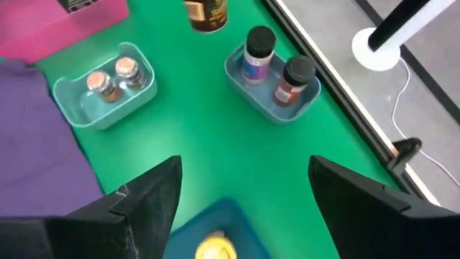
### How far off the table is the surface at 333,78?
1.5 centimeters

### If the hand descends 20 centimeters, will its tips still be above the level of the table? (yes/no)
yes

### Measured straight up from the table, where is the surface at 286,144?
0.0 centimeters

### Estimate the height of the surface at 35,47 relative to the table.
3.4 centimeters

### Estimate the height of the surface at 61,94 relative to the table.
4.8 centimeters

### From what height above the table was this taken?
41.6 centimeters

